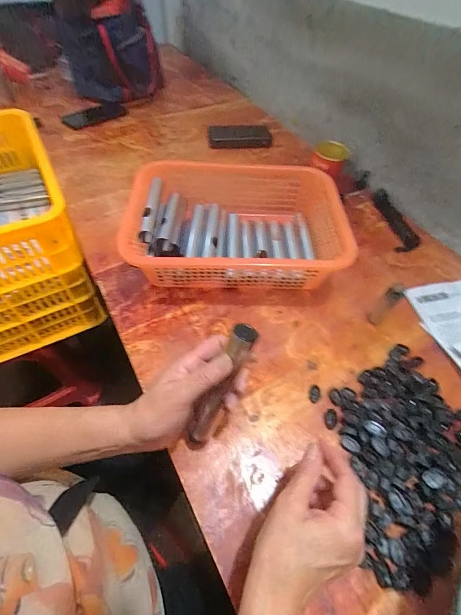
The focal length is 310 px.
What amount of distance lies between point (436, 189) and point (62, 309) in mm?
757

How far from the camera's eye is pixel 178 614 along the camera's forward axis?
377mm

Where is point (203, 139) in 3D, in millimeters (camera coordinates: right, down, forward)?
(-67, -411, 762)

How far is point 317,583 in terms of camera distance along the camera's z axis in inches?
8.93

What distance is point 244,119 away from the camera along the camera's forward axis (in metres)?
0.887

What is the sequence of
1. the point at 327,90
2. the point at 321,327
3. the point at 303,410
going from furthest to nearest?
the point at 327,90, the point at 321,327, the point at 303,410

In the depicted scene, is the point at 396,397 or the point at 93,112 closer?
the point at 396,397

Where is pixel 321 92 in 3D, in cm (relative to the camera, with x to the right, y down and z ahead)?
(20.0, -47.3, 68.6)

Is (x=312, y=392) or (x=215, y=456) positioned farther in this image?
(x=312, y=392)

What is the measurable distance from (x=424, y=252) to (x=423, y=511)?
0.416m

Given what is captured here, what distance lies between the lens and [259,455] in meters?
0.356

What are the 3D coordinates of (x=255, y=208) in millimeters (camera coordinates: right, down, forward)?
(49, -193, 612)

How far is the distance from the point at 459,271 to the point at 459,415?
0.875ft

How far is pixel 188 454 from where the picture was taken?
1.169ft

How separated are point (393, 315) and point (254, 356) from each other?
289 mm

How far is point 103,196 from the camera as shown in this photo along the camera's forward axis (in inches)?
24.89

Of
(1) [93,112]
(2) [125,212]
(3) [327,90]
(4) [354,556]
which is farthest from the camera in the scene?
(1) [93,112]

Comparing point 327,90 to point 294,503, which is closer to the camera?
point 294,503

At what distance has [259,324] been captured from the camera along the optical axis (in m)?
0.470

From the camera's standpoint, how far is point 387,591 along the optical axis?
29.3 centimetres

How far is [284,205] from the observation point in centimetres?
60.2

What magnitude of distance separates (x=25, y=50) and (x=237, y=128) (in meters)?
0.609

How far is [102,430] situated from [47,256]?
383mm
